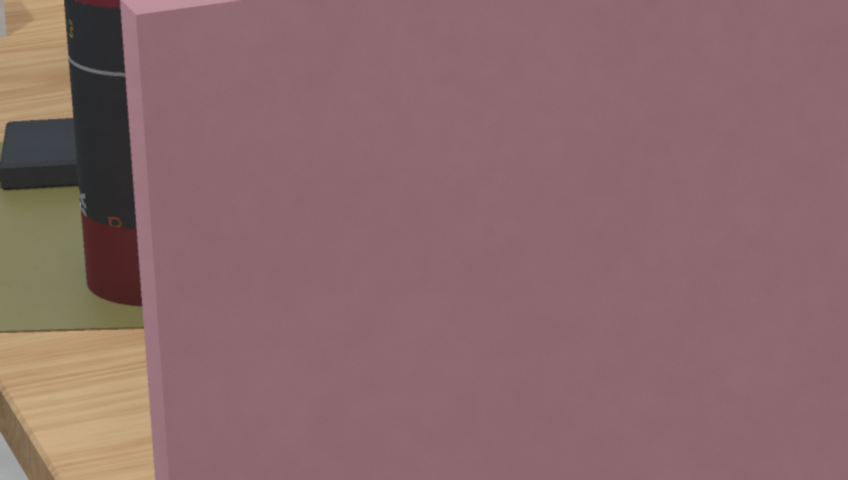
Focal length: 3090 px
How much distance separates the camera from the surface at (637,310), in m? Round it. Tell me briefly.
Looks like 1.1 meters.
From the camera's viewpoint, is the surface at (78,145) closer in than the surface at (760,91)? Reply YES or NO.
NO
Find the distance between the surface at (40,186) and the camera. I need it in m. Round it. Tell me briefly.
I'd estimate 1.6 meters.
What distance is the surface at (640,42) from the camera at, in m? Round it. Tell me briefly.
The surface at (640,42) sits about 1.1 meters away.
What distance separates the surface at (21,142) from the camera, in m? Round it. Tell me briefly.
Around 1.7 meters.
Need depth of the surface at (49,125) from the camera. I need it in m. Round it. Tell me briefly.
I'd say 1.7 meters.
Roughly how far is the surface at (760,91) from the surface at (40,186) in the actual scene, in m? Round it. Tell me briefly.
I'd say 0.6 meters.
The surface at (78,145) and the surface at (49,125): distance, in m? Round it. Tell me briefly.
About 0.2 meters apart.
